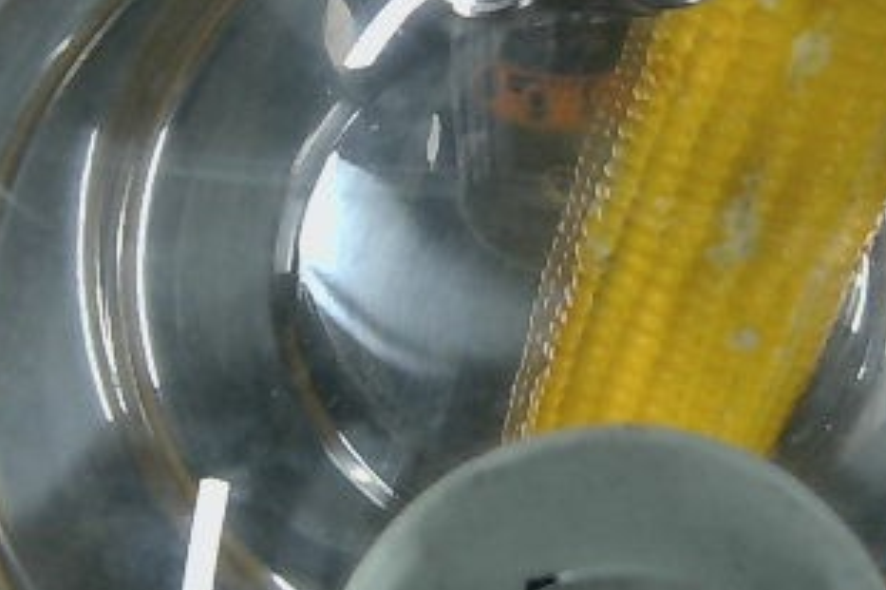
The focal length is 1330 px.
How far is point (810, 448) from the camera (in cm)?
25.5
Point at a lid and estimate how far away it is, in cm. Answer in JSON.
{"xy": [579, 32], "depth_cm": 22.2}
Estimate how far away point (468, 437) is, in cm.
24.7
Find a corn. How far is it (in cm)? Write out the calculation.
Pixel: (730, 195)
Endpoints: (595, 134), (861, 250)
Size in pixels = sqrt((861 - 595)**2 + (250 - 134)**2) = 290 px
Actual size ~ 5.1 cm
Distance from the camera = focal length * actual size / size in pixels = 1330 * 5.1 / 290 = 23.4 cm
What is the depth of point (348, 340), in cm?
24.7
